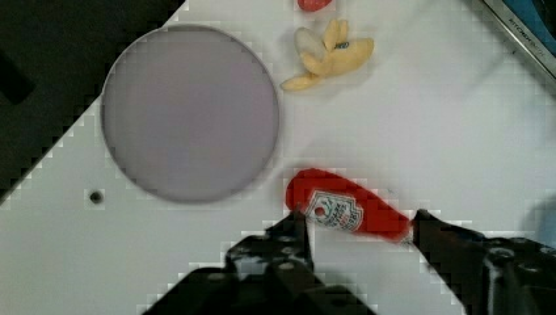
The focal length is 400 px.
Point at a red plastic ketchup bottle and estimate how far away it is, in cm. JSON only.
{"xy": [348, 211], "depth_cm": 55.0}
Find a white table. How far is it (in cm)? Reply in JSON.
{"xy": [432, 118], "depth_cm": 58.8}
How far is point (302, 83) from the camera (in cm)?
57.0
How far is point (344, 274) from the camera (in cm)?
58.4
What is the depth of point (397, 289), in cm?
58.8
